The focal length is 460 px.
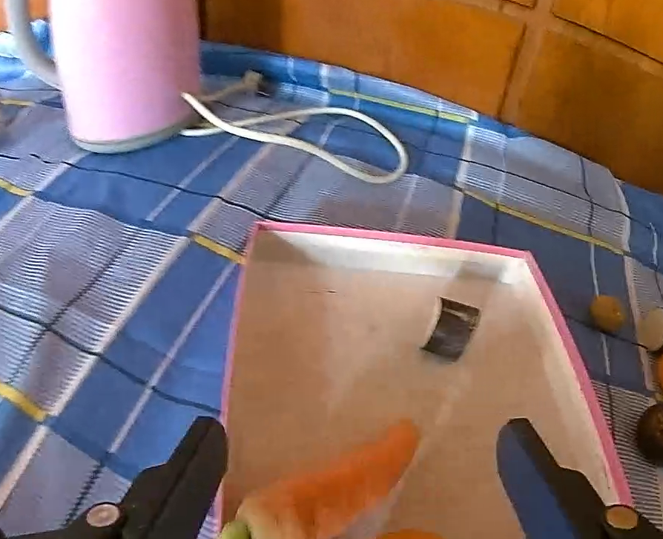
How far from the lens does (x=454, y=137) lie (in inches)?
18.35

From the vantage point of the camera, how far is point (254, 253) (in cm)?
26.9

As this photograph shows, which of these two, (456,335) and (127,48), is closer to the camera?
(456,335)

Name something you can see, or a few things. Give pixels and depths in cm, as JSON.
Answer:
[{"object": "pink-rimmed tray", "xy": [556, 332], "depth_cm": 25.0}, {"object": "carrot", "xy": [328, 496], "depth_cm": 16.1}]

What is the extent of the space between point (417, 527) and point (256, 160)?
308mm

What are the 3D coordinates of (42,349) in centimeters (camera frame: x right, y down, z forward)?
(-16.8, 4.3, 22.3)

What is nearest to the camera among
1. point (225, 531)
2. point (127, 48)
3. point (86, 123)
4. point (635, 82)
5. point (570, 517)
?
point (570, 517)

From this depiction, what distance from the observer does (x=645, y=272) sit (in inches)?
13.79

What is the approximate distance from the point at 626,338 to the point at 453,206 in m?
0.176

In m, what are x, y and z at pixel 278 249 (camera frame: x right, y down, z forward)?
(-0.033, -0.013, 0.283)

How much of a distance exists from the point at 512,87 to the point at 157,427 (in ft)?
1.559

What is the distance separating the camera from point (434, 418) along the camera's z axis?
0.224m

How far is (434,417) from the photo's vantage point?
0.224 meters

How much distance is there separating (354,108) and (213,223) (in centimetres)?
25.8

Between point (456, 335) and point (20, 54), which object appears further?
point (20, 54)

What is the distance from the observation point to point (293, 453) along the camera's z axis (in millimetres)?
200

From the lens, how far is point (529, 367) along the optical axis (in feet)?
0.839

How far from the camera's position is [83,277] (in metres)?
0.268
